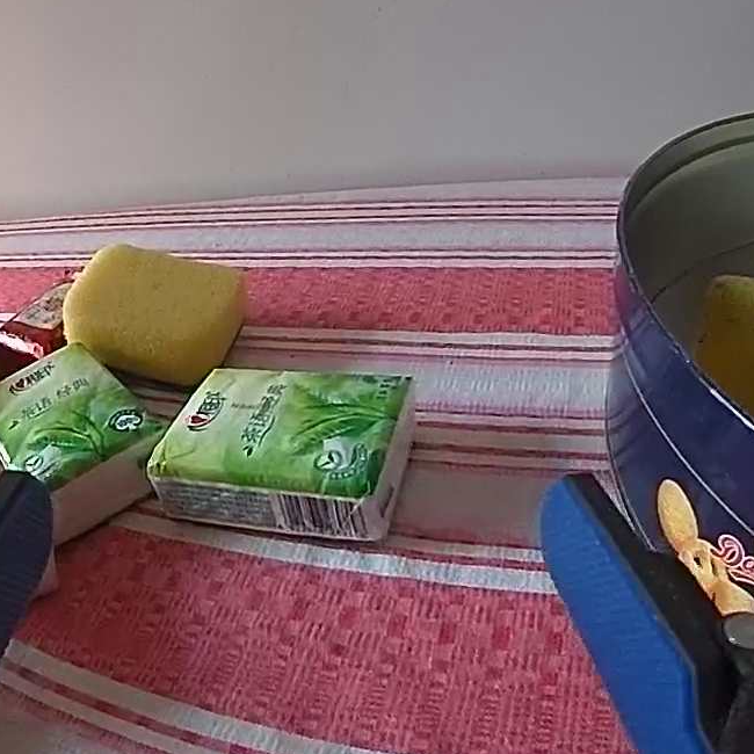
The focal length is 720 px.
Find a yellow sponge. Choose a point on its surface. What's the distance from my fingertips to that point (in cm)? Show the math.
Where the fingertips would meet: pixel (297, 480), depth ≈ 12.9 cm
Yellow sponge: pixel (159, 317), depth ≈ 27.5 cm
Forward = object depth − fingertip depth = 27.5 − 12.9 = 14.6 cm
Right of the fingertips ≈ -5.2 cm
Down from the fingertips ≈ -2.3 cm
Straight-line distance = √(forward² + right² + down²) = √(14.6² + (-5.2)² + (-2.3)²) = 15.7 cm
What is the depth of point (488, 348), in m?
0.260
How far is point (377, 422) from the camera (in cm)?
20.3
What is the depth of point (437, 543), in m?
0.190
